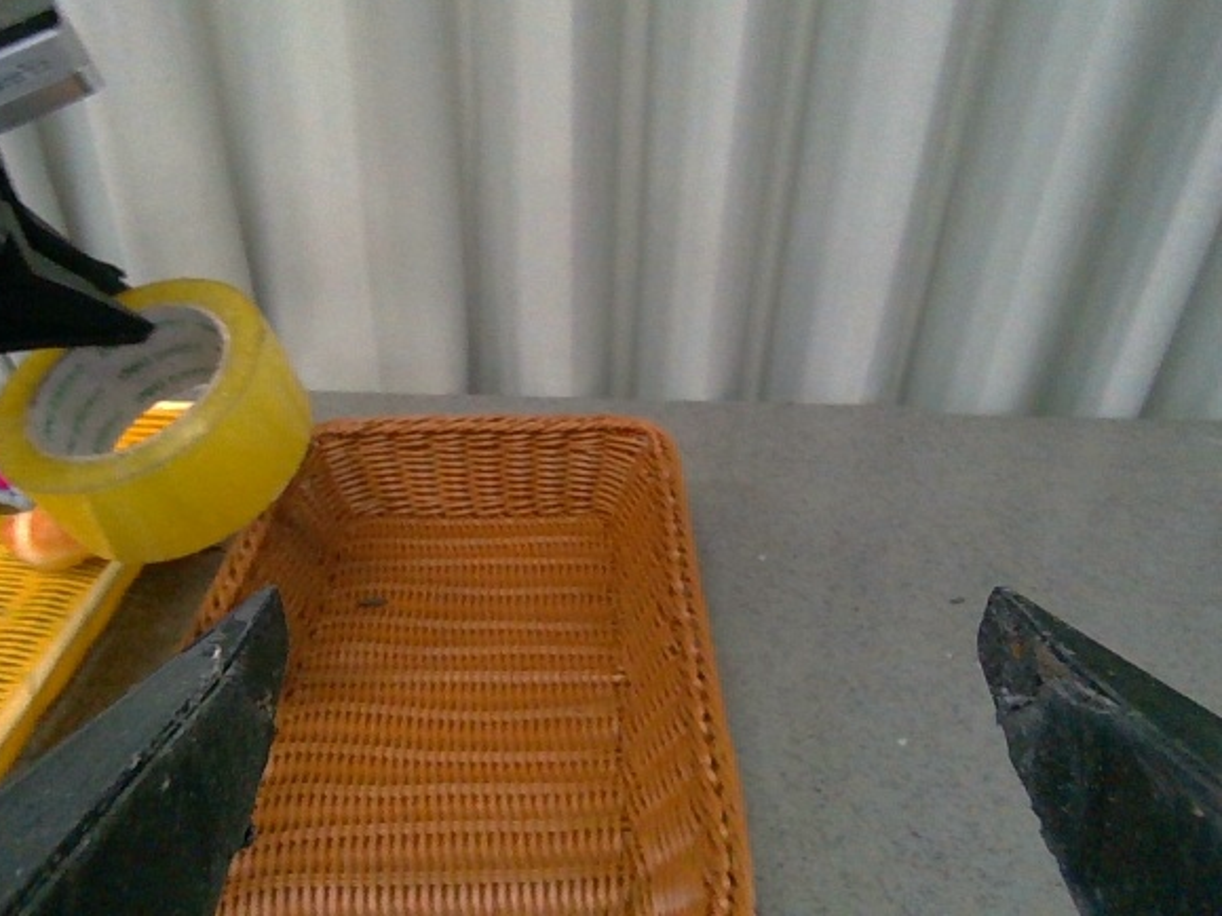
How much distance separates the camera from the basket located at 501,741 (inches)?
Close to 15.8 inches.
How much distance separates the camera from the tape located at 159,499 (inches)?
Close to 11.8 inches.
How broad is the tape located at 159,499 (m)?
Just about 0.103 metres.
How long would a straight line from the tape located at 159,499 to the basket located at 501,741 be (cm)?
Close to 19.9 centimetres.
